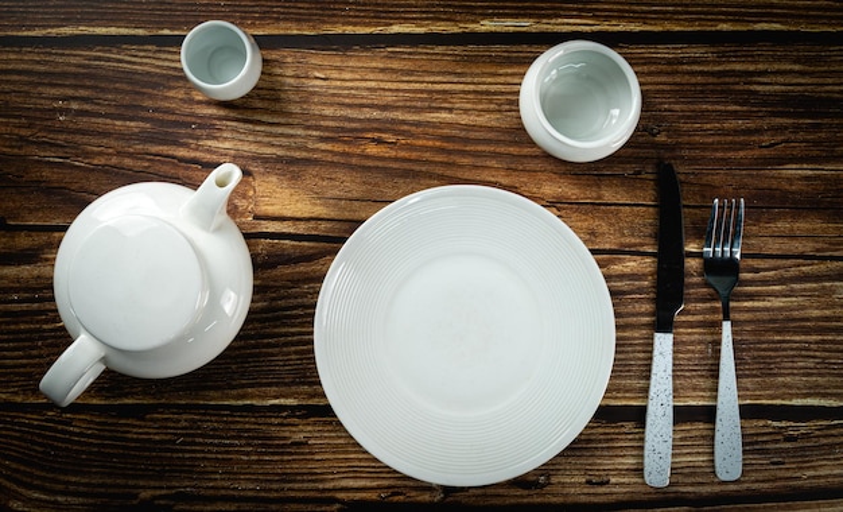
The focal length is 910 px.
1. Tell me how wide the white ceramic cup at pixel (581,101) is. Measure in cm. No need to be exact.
About 8 centimetres across.
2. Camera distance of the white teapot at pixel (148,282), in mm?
About 563 millimetres.
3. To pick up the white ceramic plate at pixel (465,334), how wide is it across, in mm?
Maybe 207 millimetres.
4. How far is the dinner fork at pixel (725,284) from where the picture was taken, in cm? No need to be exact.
Roughly 67 centimetres from the viewpoint.
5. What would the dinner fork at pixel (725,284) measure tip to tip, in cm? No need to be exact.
Roughly 20 centimetres.
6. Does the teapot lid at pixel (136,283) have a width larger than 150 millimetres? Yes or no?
no
